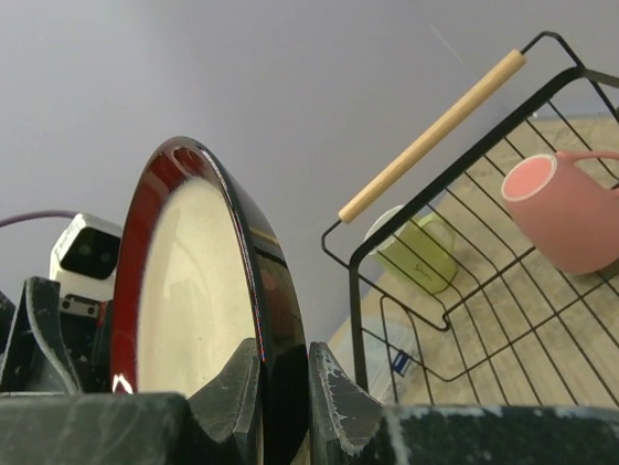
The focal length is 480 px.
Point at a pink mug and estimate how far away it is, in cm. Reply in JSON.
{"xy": [571, 218], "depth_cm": 42.4}
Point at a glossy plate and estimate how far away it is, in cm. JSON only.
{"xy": [203, 284], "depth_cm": 20.9}
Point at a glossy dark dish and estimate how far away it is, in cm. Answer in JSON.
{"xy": [281, 391], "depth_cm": 11.4}
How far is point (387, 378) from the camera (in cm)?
57.8
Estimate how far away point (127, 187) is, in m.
0.723
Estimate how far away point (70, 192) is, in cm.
70.8
